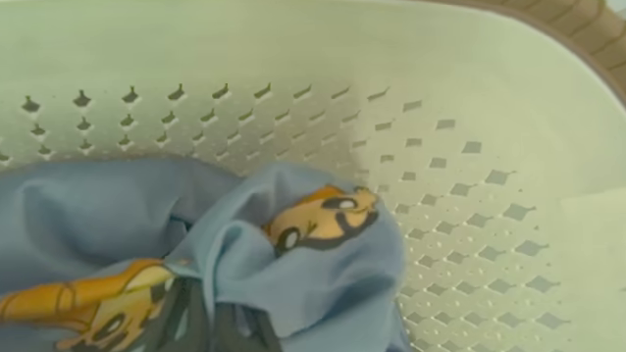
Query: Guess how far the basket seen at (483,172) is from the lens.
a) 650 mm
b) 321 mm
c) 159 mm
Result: c
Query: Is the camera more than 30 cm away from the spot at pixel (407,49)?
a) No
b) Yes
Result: a
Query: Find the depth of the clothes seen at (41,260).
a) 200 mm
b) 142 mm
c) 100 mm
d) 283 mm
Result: c
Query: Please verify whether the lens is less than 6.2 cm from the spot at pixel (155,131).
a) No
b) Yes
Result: a
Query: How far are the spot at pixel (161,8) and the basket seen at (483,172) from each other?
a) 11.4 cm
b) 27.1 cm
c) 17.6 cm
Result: a
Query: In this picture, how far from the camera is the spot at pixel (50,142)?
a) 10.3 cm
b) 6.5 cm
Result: a
